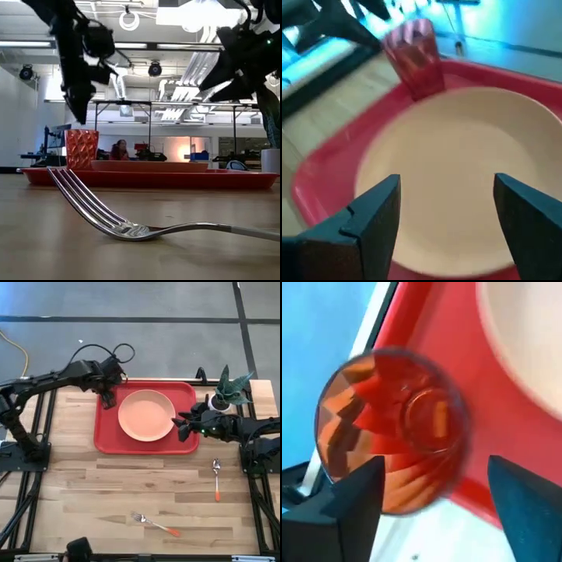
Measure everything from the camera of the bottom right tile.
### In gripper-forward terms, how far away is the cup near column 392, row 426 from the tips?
Close to 30 millimetres.

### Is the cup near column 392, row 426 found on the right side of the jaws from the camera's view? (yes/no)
no

